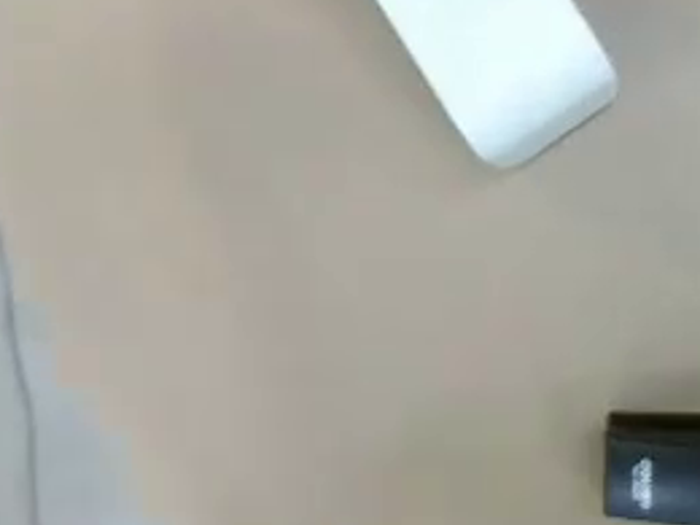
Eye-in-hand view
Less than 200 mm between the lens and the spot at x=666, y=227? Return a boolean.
False
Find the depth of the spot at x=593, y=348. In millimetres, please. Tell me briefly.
Approximately 341 mm.
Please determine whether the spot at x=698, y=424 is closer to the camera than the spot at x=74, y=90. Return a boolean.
True
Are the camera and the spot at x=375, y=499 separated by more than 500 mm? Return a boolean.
False
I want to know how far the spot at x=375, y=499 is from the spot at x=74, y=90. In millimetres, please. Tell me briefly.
Close to 212 mm.
